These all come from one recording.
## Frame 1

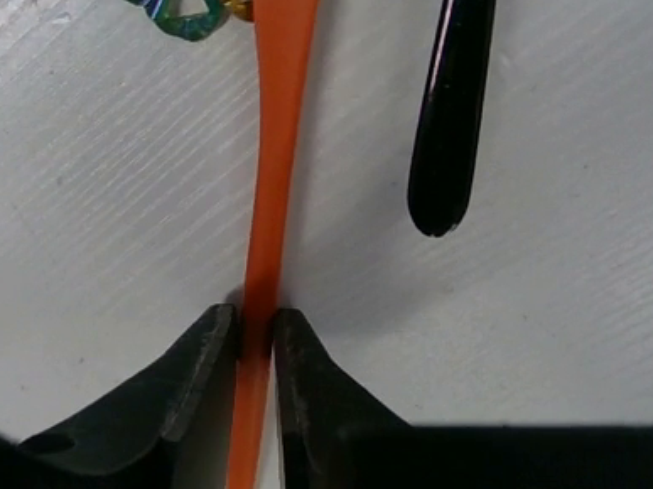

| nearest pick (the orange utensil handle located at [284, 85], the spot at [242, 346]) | the orange utensil handle located at [284, 85] |
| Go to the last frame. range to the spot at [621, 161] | 132 mm |
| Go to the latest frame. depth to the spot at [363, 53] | 123 mm |
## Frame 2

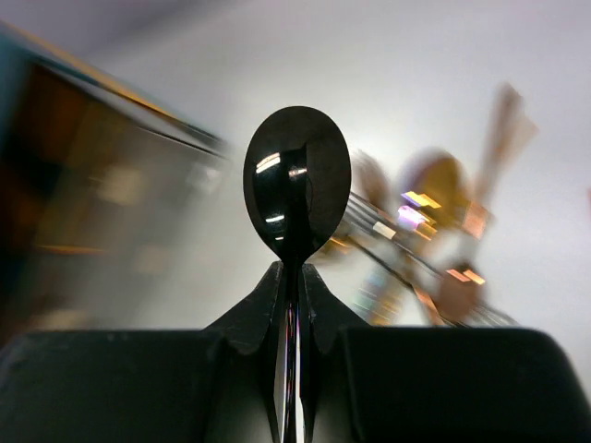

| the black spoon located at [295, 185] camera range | 130 mm |
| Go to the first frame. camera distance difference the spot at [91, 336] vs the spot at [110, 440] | 77 mm |
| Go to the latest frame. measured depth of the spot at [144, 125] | 356 mm |
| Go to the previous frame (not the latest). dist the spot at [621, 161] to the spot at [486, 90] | 31 mm |
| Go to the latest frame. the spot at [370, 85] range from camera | 374 mm |
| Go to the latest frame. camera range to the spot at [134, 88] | 533 mm |
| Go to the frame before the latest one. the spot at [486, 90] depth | 126 mm |
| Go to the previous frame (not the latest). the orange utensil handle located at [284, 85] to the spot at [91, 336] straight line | 74 mm |
